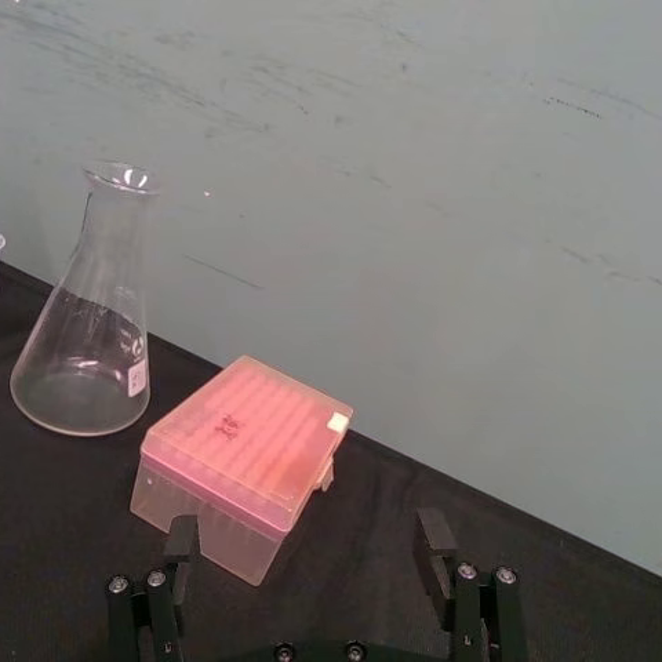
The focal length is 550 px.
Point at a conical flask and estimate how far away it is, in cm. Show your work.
Pixel: (79, 382)
Opposite edges: (78, 435), (88, 167)
Size in pixels = sqrt((88 - 78)^2 + (435 - 167)^2) = 268 px
Real size: about 14.9 cm
Depth = focal length * real size / size in pixels = 550 * 14.9 / 268 = 30.6 cm
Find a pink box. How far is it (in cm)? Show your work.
Pixel: (237, 458)
Opposite edges: (168, 415), (306, 499)
Size in pixels = sqrt((306 - 168)^2 + (499 - 415)^2) = 162 px
Real size: about 8.1 cm
Depth = focal length * real size / size in pixels = 550 * 8.1 / 162 = 27.5 cm
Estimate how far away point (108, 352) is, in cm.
30.7
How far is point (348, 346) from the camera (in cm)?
65.8
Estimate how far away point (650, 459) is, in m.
0.574
